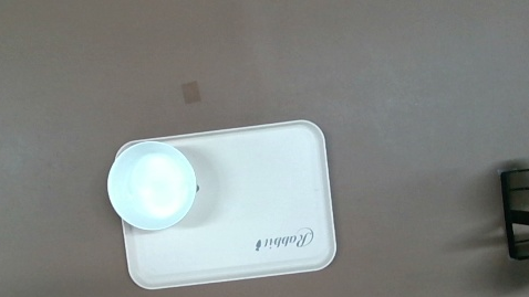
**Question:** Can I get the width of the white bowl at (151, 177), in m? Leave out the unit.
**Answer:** 0.123

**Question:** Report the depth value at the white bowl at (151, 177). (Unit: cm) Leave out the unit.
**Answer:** 61.2

